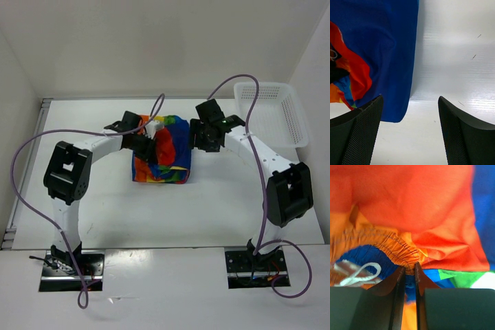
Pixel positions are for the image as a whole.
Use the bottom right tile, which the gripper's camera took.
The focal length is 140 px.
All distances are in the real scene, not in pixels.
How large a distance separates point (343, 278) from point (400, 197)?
0.09 metres

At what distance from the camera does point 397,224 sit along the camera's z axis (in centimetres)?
13.1

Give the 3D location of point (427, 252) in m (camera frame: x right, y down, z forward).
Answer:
(0.016, 0.005, 0.141)

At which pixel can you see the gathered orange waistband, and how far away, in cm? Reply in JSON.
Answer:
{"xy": [403, 252], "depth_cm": 13.4}

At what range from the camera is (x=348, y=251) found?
0.13m

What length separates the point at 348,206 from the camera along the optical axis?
0.12 meters

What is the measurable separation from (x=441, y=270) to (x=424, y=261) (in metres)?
0.03

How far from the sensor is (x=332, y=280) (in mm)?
126

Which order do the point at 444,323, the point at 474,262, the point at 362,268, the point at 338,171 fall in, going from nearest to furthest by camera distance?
1. the point at 444,323
2. the point at 338,171
3. the point at 362,268
4. the point at 474,262

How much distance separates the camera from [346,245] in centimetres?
12.5

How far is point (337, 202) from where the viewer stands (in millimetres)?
114

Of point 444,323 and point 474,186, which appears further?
point 474,186

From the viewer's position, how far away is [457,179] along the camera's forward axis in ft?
0.43

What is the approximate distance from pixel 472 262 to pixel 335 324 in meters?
0.15

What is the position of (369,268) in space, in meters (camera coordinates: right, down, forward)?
(-0.043, 0.021, 0.134)

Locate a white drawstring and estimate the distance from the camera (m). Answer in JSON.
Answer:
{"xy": [357, 273], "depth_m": 0.128}

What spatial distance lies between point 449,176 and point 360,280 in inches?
5.17

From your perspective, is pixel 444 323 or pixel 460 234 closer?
pixel 444 323

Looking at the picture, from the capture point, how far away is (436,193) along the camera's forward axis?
13.1 cm
